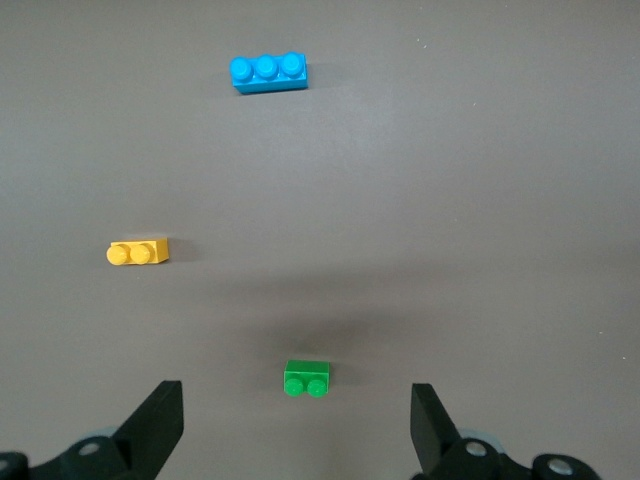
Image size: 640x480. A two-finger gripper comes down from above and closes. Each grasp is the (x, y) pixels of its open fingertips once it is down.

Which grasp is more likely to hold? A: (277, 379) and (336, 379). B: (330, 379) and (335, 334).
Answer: A

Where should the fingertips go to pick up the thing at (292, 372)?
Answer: [[303, 395], [307, 357]]

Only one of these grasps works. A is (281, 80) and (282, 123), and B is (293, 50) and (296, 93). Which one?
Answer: B

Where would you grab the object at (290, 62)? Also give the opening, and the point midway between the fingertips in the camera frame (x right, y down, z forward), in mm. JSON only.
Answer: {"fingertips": [[267, 52], [269, 96]], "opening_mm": 53, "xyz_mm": [-70, -218, 496]}

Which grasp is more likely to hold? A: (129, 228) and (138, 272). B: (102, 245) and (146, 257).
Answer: A

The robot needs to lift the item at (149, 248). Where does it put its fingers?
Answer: [[139, 233], [143, 267]]

